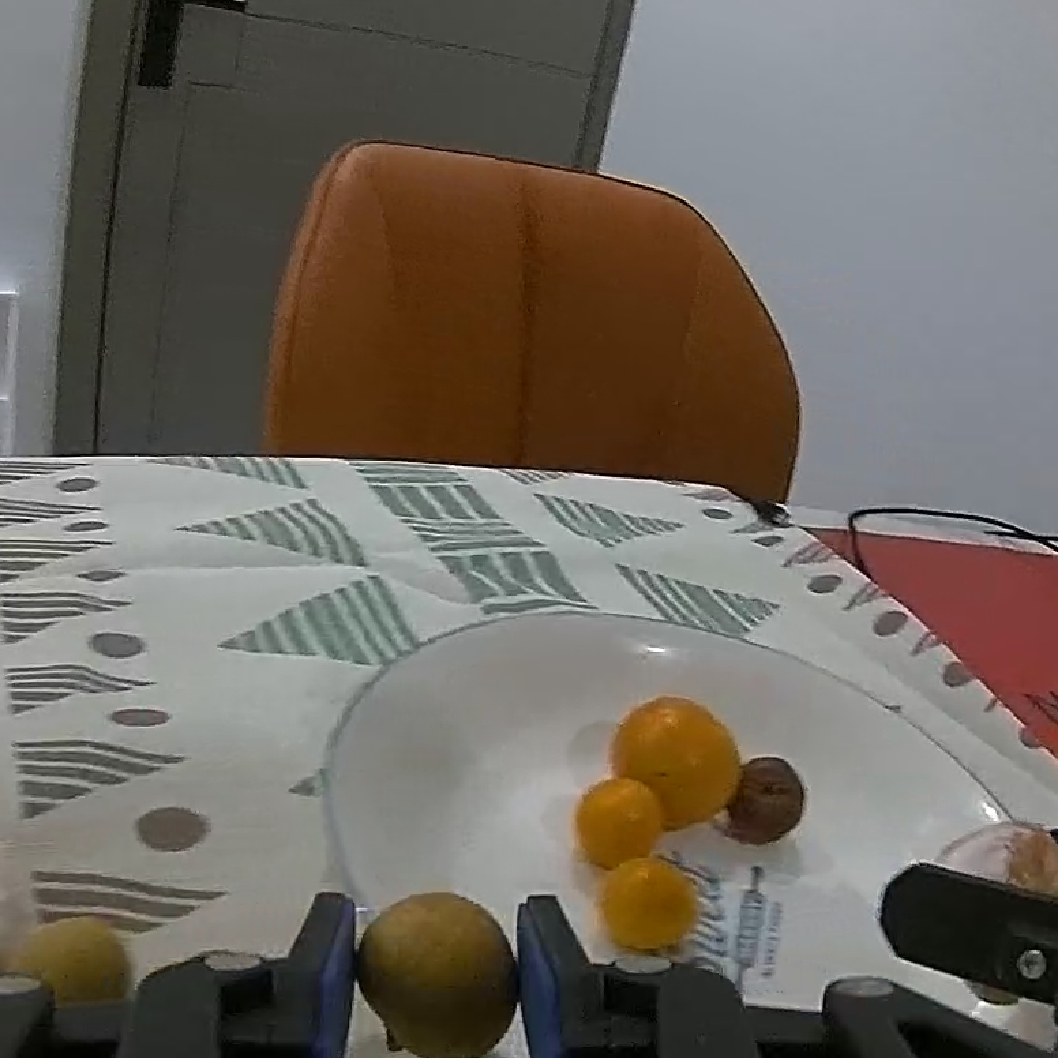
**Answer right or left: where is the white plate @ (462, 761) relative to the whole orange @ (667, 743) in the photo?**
Left

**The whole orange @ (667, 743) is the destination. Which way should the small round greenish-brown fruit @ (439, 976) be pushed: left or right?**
Right

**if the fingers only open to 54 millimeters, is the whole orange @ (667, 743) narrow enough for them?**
Yes

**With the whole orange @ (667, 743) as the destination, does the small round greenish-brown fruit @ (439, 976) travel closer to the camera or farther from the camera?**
Farther

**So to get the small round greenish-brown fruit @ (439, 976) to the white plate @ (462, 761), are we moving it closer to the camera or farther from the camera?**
Farther

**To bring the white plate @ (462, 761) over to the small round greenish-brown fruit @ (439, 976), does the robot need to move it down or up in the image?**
Down

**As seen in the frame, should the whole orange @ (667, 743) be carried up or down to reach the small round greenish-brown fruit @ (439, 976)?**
Down

